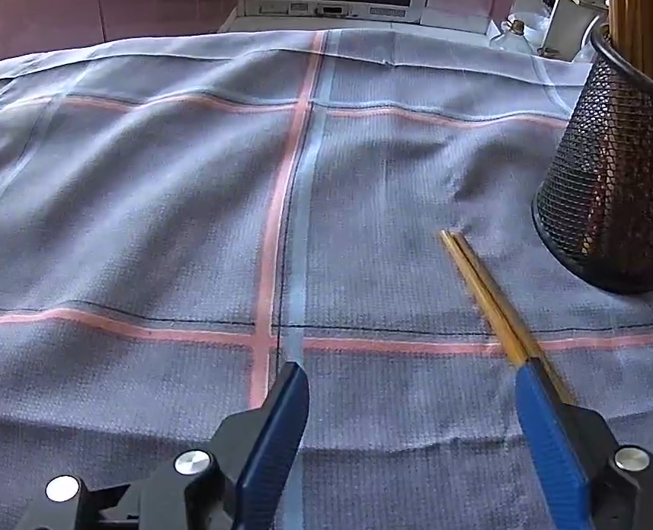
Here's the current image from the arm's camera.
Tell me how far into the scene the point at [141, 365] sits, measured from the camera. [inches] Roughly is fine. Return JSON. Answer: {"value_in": 6}
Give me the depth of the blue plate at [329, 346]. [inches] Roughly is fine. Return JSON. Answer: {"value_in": null}
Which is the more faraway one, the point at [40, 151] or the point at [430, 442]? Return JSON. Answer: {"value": "point at [40, 151]"}
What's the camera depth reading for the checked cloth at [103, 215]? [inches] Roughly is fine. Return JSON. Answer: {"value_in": 8}
